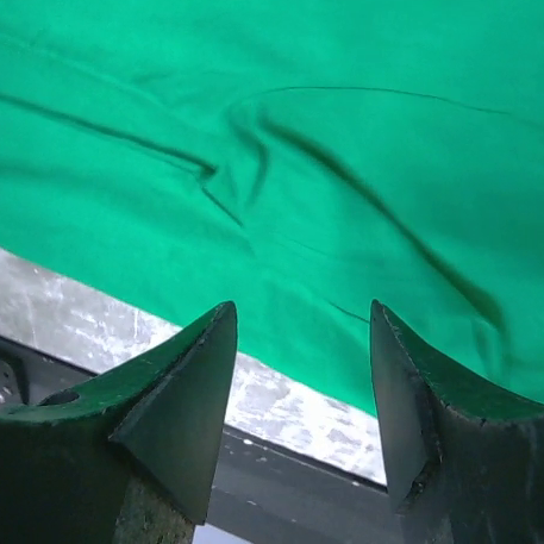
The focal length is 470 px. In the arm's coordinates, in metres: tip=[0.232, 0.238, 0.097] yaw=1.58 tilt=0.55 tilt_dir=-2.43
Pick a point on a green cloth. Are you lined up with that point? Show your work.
Green cloth: pixel (455, 148)
Spot straight below the gripper: (369, 227)
Error right in the image ≈ 0.033 m
Error up in the image ≈ 0.039 m
Image right, in the arm's axes = (cos(yaw), sin(yaw)) = (cos(1.58), sin(1.58)) = (-0.009, 1.000)
Image up, in the arm's axes = (-sin(yaw), cos(yaw)) = (-1.000, -0.009)
Move = error right × image right + error up × image up = 0.033 × (-0.009, 1.000) + 0.039 × (-1.000, -0.009) = (-0.039, 0.033) m
Goal = tip + move = (0.232, 0.238) + (-0.039, 0.033) = (0.193, 0.271) m
Distance to move = √((-0.039)² + 0.033²) = 0.051 m
Lined up (within 0.02 m)? 0.051 ≥ 0.02, so no
